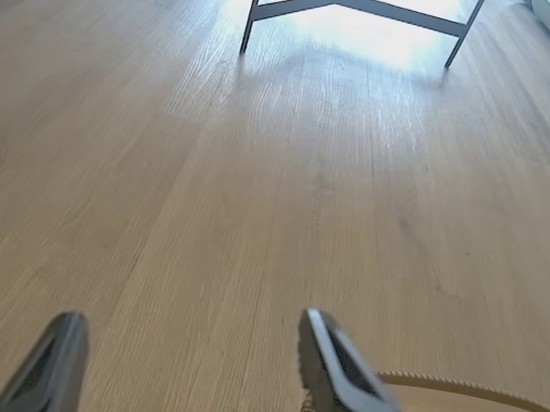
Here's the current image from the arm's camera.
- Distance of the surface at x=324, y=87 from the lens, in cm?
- about 140.4 cm
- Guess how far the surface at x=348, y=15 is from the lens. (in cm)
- about 192.1 cm
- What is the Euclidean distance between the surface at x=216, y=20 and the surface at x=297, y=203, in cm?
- about 82.4 cm
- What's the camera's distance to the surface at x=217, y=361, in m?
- about 0.657 m
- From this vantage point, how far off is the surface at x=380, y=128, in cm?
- about 130.1 cm
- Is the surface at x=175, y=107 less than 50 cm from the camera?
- no
